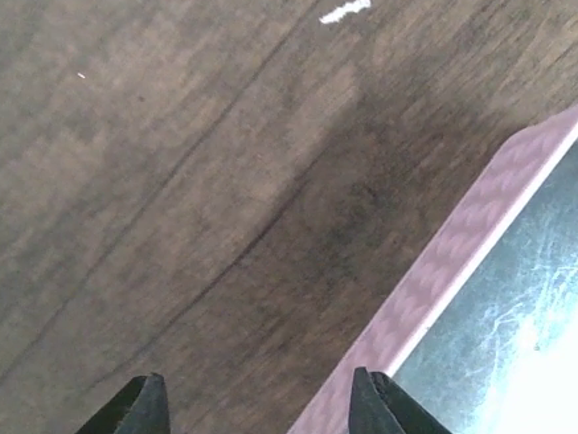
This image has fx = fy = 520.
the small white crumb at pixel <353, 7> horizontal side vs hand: Right.
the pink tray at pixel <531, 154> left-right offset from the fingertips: Right 5.6 cm.
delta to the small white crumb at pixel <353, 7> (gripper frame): Right 2.7 cm; up 6.4 cm; forward 8.8 cm.
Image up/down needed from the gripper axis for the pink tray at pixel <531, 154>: Up.
